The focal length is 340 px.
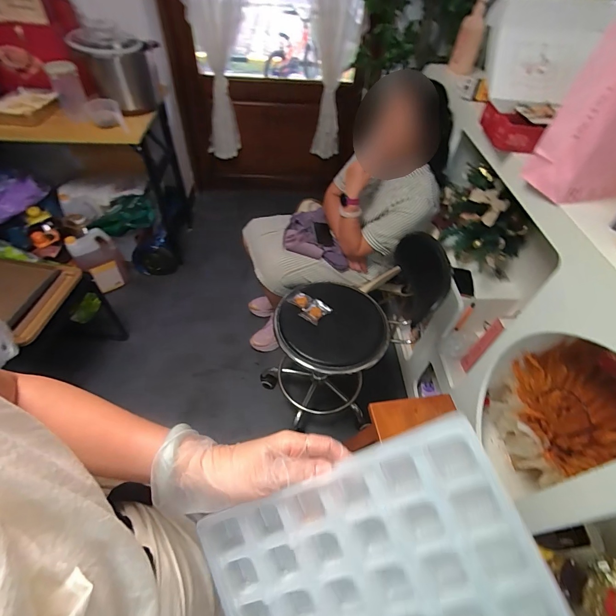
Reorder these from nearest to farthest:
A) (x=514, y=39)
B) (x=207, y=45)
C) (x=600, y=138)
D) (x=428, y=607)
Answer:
1. (x=428, y=607)
2. (x=600, y=138)
3. (x=514, y=39)
4. (x=207, y=45)

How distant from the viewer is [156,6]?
1.671 m

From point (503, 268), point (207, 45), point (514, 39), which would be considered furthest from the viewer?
point (207, 45)

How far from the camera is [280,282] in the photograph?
4.145ft

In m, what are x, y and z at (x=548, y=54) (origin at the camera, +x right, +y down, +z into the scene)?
(0.592, -0.623, 0.848)

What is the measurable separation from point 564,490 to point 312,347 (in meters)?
0.663

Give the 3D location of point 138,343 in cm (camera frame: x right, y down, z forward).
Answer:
(-82.4, 17.3, 167.0)

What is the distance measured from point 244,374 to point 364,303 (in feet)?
2.204

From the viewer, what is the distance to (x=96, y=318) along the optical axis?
1.686 metres

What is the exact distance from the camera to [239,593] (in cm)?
30.5

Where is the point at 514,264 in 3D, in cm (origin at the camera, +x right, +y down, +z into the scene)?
(72.3, -15.2, 120.7)

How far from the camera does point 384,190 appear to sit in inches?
48.31

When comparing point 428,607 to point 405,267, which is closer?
point 428,607

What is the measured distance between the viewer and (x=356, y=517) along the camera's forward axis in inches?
10.67

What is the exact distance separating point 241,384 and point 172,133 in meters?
1.409

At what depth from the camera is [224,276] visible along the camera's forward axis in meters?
1.960

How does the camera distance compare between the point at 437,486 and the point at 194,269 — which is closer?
the point at 437,486

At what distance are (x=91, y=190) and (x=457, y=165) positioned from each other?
187.4cm

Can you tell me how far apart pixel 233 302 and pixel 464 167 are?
4.038ft

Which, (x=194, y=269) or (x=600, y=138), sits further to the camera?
(x=194, y=269)

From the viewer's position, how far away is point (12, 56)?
1.519m

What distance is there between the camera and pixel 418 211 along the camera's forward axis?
1.154m

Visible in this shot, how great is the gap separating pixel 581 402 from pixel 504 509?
0.768m
